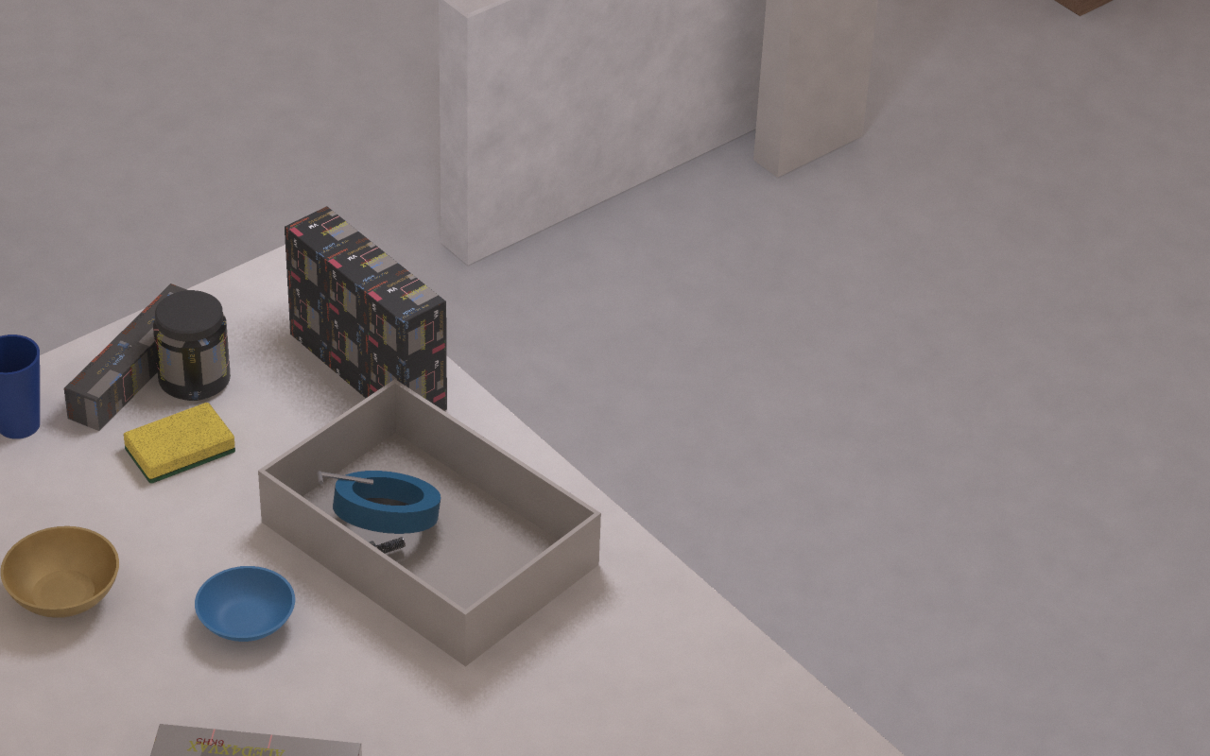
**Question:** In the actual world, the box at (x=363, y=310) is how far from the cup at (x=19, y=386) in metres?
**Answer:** 0.37 m

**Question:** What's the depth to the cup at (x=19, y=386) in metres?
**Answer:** 3.03 m

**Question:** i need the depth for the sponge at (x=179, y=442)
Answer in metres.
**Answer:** 3.05 m

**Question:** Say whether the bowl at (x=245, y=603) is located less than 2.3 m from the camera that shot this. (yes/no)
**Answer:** no

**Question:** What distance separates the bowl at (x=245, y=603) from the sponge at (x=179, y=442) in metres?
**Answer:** 0.24 m

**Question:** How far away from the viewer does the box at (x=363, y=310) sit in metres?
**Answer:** 3.07 m

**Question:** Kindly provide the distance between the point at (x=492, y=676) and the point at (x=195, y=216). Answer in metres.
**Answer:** 1.68 m

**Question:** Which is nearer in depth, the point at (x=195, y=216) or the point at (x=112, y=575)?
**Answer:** the point at (x=112, y=575)

